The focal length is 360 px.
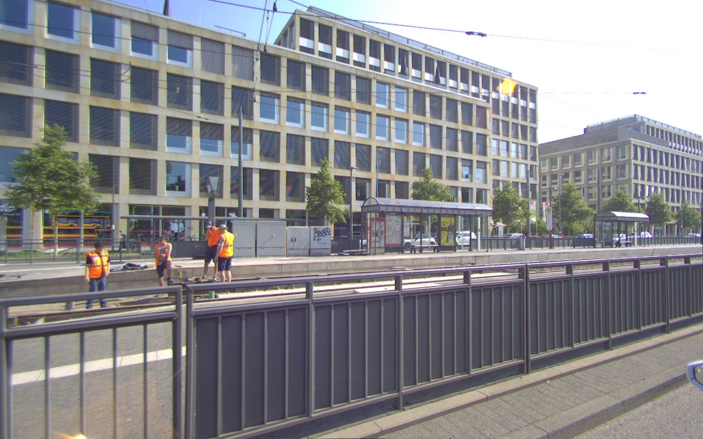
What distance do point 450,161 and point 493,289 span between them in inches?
1688

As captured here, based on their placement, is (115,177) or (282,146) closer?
(115,177)

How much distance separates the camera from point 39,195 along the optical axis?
21693 millimetres

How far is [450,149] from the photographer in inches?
1878

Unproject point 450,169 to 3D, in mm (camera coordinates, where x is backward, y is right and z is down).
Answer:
(-47724, 12739, -6759)

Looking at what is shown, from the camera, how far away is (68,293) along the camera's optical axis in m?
10.3

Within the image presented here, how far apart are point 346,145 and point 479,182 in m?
21.0

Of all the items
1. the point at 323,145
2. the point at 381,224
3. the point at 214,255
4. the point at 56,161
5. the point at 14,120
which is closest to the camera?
the point at 214,255

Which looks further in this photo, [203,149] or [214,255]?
[203,149]

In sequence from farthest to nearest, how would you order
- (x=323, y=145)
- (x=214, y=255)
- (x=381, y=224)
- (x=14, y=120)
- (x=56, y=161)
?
(x=323, y=145) → (x=14, y=120) → (x=56, y=161) → (x=381, y=224) → (x=214, y=255)

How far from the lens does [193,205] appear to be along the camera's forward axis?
106 feet

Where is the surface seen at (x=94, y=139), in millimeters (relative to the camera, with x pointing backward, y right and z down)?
(-28880, -20823, -6344)

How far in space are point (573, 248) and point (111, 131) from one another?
3537 cm

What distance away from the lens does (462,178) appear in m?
48.7

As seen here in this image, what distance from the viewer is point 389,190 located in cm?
4282

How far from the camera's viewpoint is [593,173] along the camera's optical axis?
77.0 meters

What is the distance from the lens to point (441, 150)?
46.9 meters

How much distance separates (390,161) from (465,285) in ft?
120

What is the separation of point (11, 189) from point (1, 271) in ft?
52.1

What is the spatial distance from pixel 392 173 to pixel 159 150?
80.3ft

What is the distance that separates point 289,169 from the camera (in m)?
36.9

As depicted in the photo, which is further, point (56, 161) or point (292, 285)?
point (56, 161)

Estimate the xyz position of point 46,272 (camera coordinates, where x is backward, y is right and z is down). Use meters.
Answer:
(-10.16, -8.67, 1.37)
